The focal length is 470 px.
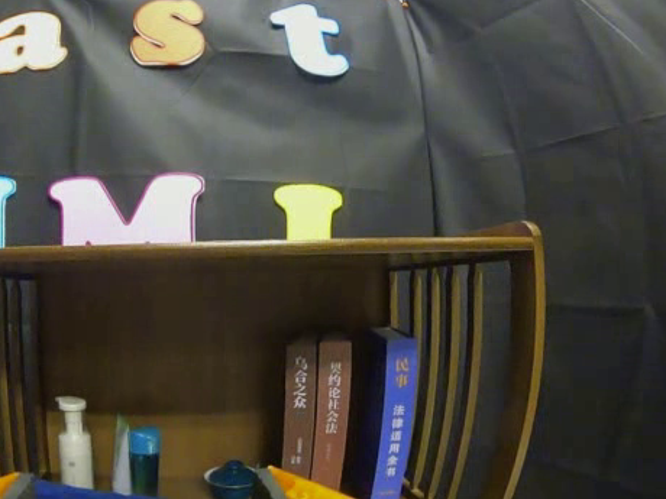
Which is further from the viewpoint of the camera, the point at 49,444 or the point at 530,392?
the point at 49,444

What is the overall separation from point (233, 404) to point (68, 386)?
9.94 inches

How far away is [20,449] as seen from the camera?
466 millimetres

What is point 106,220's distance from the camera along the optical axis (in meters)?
0.947

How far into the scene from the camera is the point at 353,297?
0.737 metres

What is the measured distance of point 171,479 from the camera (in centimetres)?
60.9

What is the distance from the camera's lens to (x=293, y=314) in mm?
704

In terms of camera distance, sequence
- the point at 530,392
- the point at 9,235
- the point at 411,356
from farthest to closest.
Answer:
the point at 9,235 > the point at 411,356 > the point at 530,392

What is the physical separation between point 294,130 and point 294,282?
0.581 metres

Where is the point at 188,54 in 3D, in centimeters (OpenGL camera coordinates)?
(-32.6, 58.9, -110.2)

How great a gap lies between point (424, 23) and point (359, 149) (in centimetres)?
62.3

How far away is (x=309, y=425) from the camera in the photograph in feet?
1.744

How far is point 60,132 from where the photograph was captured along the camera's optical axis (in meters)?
0.950

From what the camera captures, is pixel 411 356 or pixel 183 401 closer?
pixel 411 356

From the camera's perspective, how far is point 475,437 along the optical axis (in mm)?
1030

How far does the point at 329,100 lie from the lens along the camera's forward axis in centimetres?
119.6

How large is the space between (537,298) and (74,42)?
1222 millimetres

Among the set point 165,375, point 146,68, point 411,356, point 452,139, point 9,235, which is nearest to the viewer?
point 411,356

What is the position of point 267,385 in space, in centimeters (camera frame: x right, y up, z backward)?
(-8.9, -23.1, -67.8)

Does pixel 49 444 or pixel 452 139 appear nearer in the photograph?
pixel 49 444

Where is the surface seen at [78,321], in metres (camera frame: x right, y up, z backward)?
(-0.363, -0.121, -0.608)

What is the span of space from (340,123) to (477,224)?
17.42 inches

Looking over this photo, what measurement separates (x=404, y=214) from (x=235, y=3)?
2.690 ft
